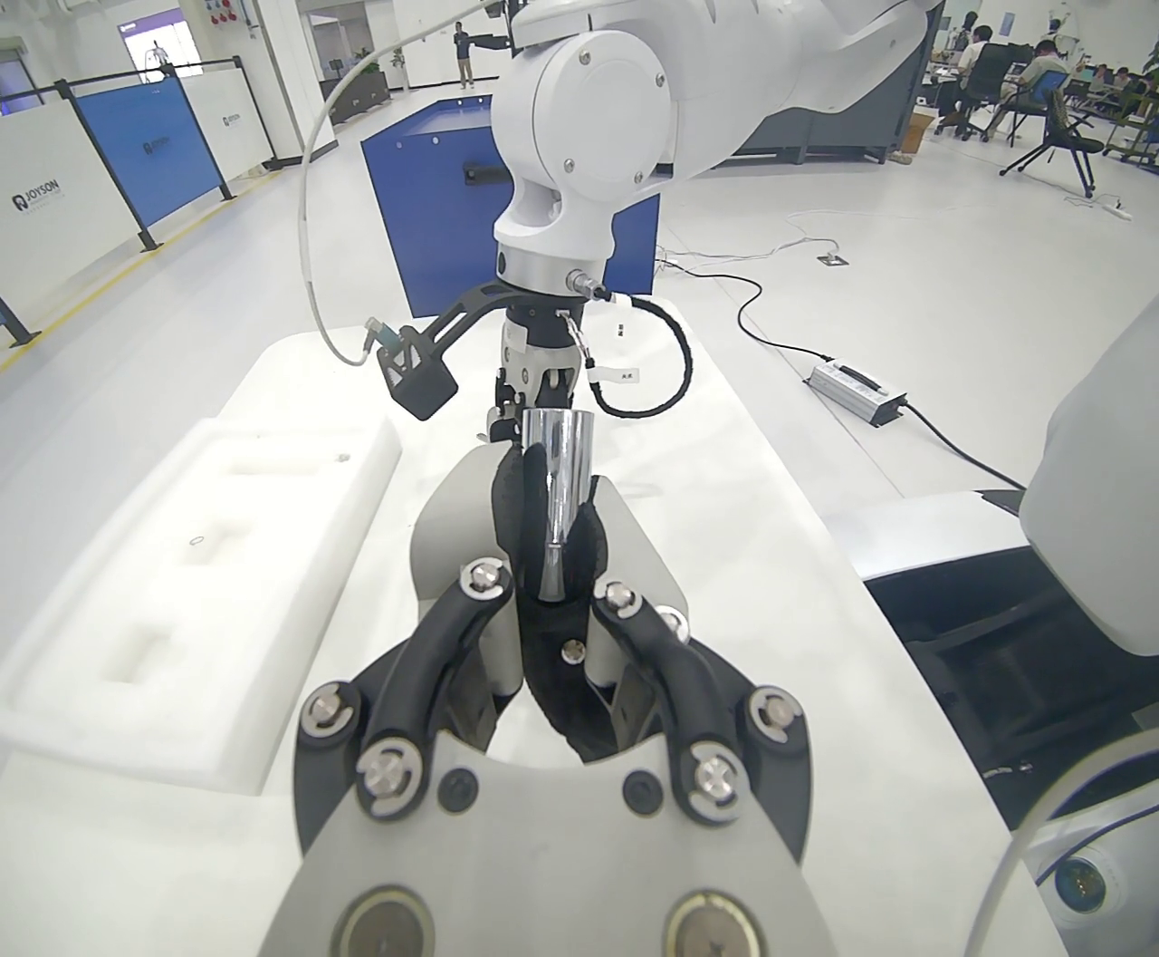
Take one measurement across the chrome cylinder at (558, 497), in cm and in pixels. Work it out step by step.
Actual size ≈ 5.0 cm
Edges: (558, 409), (558, 600)
Apparent size = 600 − 409 = 191 px
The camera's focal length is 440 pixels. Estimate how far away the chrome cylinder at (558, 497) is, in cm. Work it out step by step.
Distance = focal length × actual size / apparent size = 440 × 5.0 / 191 = 11.5 cm
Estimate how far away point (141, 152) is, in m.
3.120
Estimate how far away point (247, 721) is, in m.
0.236
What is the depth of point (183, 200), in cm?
360.3
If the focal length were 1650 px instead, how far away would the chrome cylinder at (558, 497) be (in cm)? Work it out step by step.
Distance = focal length × actual size / apparent size = 1650 × 5.0 / 191 = 43.2 cm
